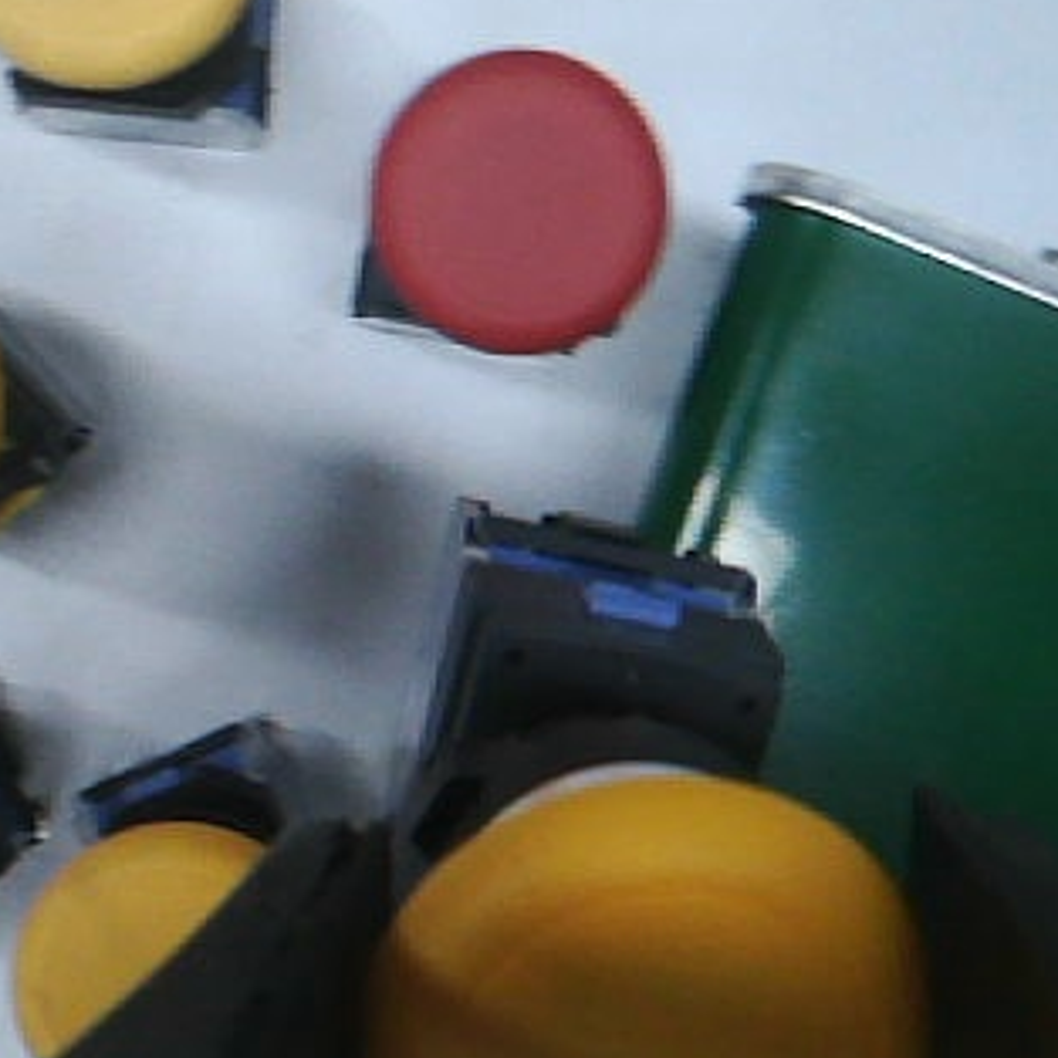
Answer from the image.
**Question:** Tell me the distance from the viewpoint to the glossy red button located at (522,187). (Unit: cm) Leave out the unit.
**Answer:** 20.6

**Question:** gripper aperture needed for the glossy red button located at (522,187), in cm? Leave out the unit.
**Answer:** 3.7

